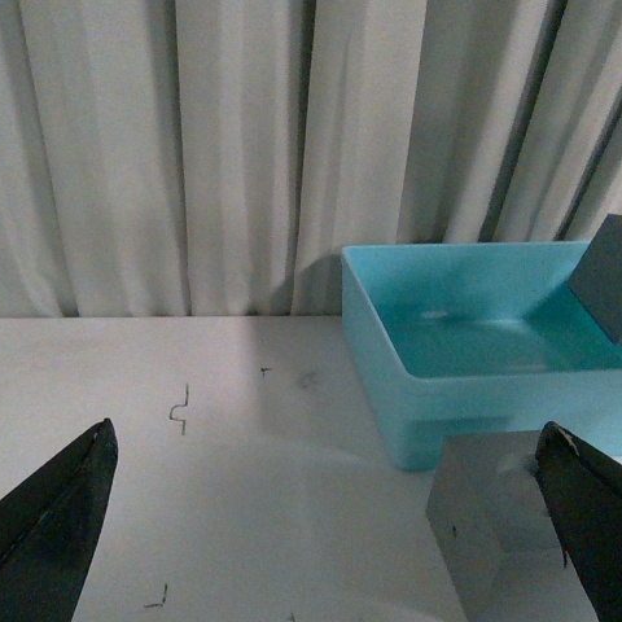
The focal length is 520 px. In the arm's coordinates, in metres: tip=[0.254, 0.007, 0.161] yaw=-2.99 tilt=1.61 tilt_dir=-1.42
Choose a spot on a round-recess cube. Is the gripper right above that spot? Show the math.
Round-recess cube: at (490, 520)
Where the gripper would land: below the image
Offset right in the image ≈ 0.123 m
Offset up in the image ≈ 0.124 m
Image right, in the arm's axes = (cos(yaw), sin(yaw)) = (cos(-2.99), sin(-2.99)) = (-0.989, -0.151)
Image up, in the arm's axes = (-sin(yaw), cos(yaw)) = (0.151, -0.989)
Move = offset right · image right + offset up · image up = 0.123 · (-0.989, -0.151) + 0.124 · (0.151, -0.989) = (-0.103, -0.141) m
Goal = tip + move = (0.254, 0.007) + (-0.103, -0.141) = (0.151, -0.134) m
Length of the move = √((-0.103)² + (-0.141)²) = 0.175 m
Lined up (within 0.02 m)? 0.175 ≥ 0.02, so no
